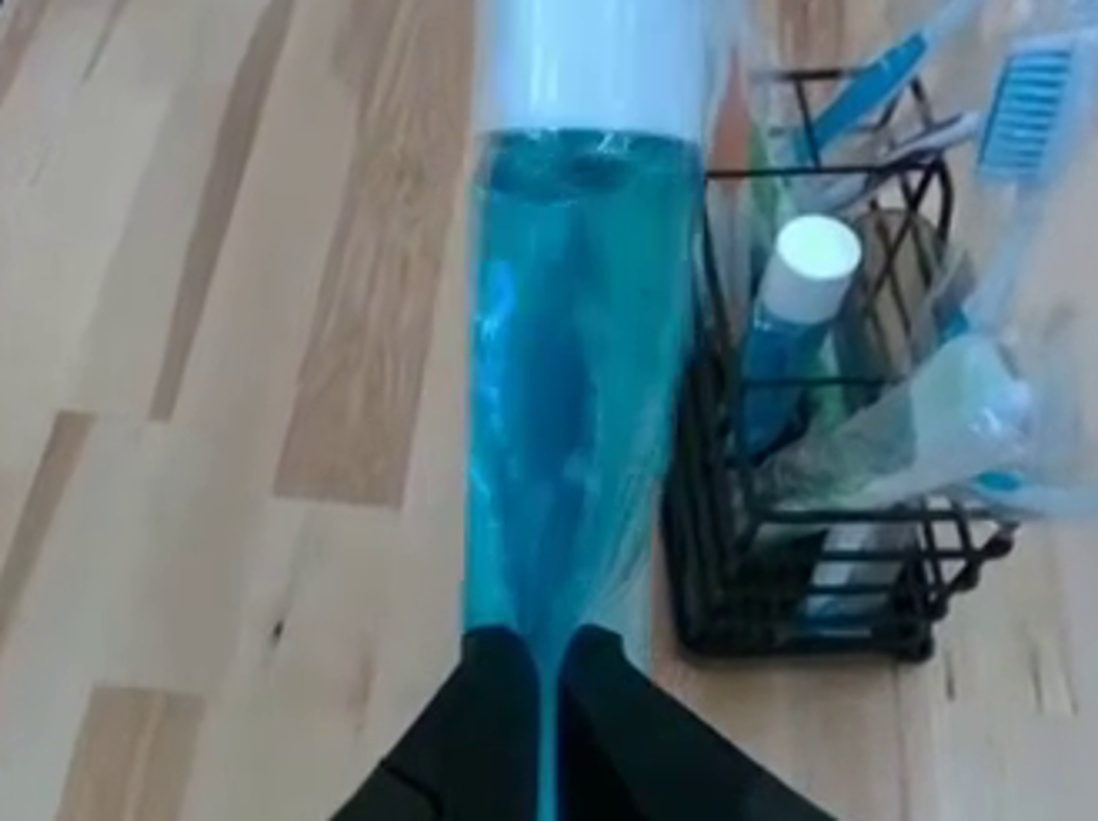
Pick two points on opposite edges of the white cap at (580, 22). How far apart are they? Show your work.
Physical size ≈ 2.1 cm
Endpoints: (481, 17), (711, 29)
Size in the image = √((711 - 481)² + (29 - 17)²) = 230 px
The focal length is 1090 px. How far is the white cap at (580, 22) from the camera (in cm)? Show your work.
Distance from the camera = focal length · physical size / size in the image = 1090 · 2.1 / 230 = 10.0 cm
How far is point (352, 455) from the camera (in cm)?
38.8
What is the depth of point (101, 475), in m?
0.389
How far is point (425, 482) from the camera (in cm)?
38.1
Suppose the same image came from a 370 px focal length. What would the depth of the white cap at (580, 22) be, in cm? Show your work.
Distance from the camera = focal length · physical size / size in the image = 370 · 2.1 / 230 = 3.4 cm
